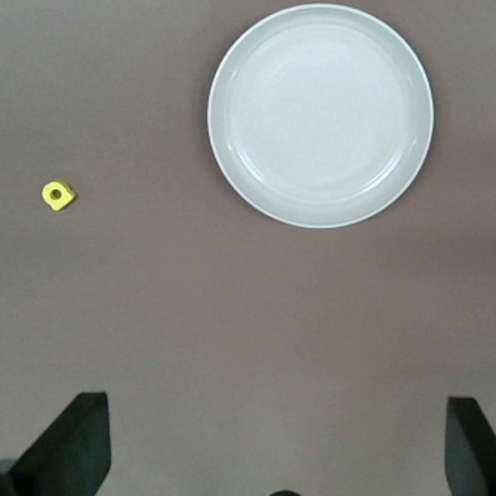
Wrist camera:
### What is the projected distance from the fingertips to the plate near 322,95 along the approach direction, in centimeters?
36.8 cm.

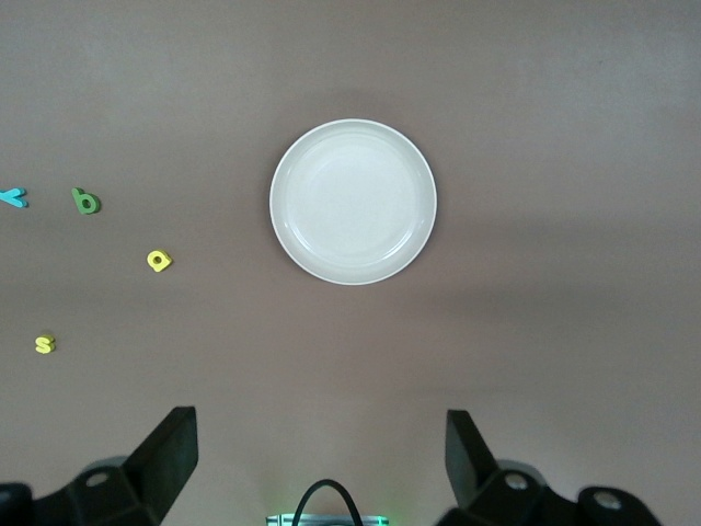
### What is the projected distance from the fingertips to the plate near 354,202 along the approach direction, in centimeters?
37.1 cm.

